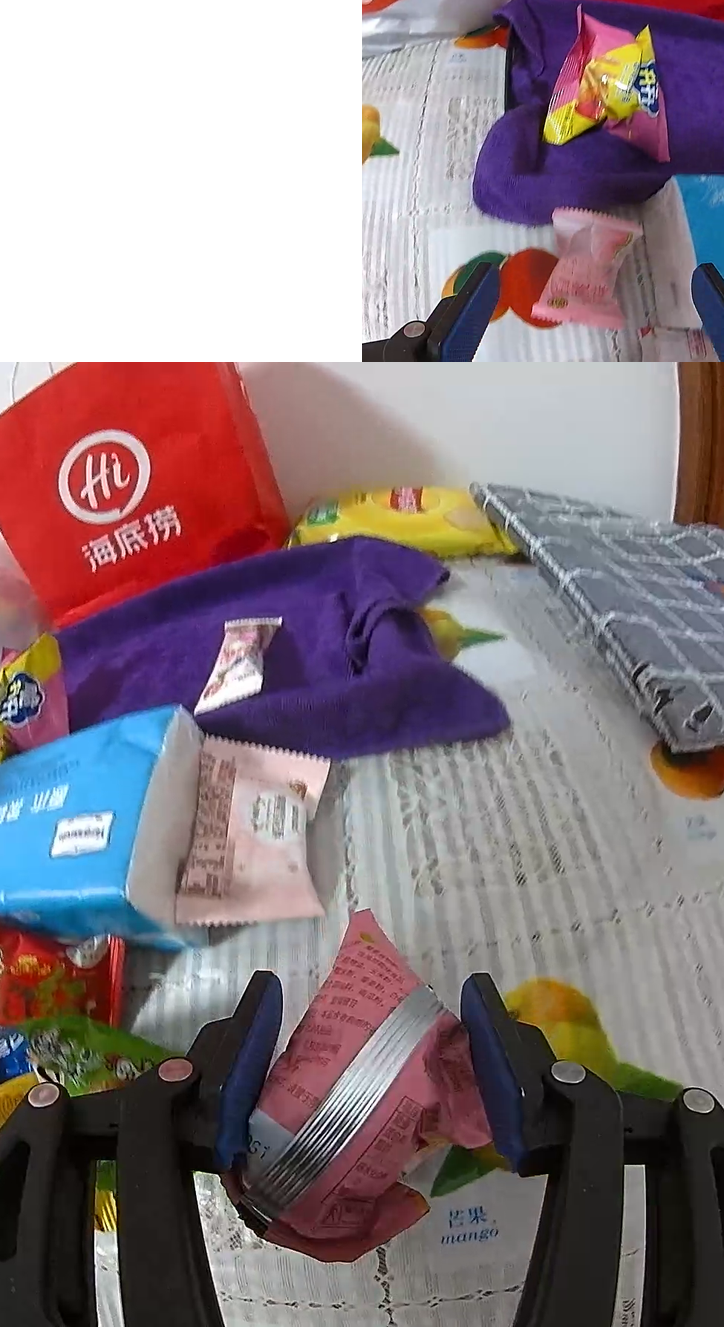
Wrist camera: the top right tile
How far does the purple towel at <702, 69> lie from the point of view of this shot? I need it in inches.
about 11.1 inches
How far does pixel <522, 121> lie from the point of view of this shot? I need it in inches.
about 8.0 inches
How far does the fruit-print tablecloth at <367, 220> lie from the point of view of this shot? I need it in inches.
about 7.8 inches
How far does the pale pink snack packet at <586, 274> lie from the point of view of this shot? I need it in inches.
about 6.5 inches
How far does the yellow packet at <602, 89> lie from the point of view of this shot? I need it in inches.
about 7.6 inches
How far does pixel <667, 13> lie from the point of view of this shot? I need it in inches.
about 10.9 inches
